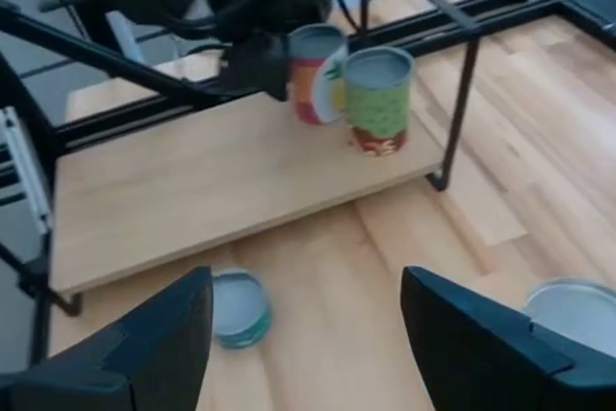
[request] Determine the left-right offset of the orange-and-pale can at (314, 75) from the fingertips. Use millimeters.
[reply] 34 mm to the right
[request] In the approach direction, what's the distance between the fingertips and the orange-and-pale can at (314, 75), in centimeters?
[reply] 37.8 cm
